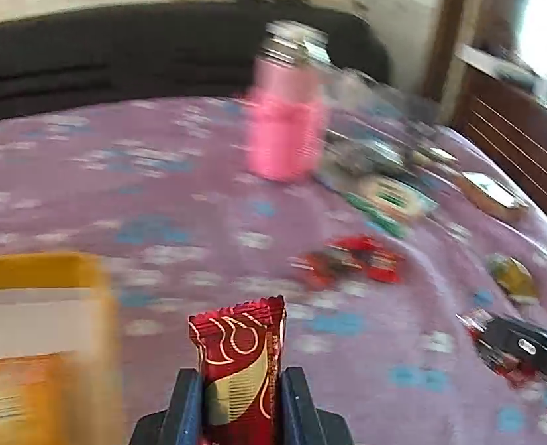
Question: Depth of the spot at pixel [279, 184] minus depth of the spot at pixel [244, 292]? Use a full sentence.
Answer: The difference in camera distance, the spot at pixel [279, 184] minus the spot at pixel [244, 292], is 15.2 centimeters.

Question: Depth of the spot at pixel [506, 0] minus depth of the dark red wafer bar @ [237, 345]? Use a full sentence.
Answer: The difference in camera distance, the spot at pixel [506, 0] minus the dark red wafer bar @ [237, 345], is 109.6 centimeters.

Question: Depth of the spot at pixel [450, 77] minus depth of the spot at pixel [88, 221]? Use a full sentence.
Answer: The difference in camera distance, the spot at pixel [450, 77] minus the spot at pixel [88, 221], is 114.9 centimeters.

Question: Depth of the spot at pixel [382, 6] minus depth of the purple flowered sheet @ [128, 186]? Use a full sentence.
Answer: The difference in camera distance, the spot at pixel [382, 6] minus the purple flowered sheet @ [128, 186], is 117.5 centimeters.

